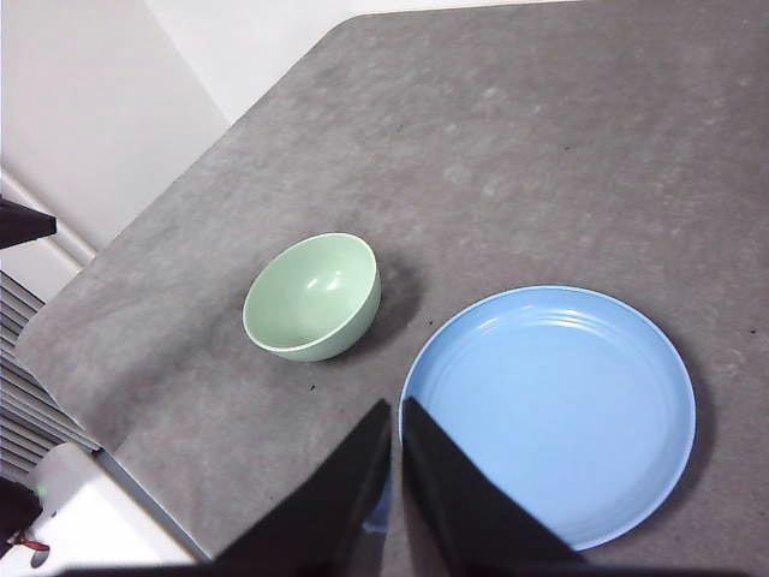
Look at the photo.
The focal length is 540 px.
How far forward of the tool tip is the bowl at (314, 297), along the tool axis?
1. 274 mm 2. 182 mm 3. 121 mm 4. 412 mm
4
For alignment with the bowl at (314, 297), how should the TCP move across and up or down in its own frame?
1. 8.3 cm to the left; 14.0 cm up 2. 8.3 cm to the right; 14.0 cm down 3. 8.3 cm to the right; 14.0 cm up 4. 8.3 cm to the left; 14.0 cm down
4
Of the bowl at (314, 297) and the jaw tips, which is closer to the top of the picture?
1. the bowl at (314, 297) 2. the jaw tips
1
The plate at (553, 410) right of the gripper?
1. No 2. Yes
2
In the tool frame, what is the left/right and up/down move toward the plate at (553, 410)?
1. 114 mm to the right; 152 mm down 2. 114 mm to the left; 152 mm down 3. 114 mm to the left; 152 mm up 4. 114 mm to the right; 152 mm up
1
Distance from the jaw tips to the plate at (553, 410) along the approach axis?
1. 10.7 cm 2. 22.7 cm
2
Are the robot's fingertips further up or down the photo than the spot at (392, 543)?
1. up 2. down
1
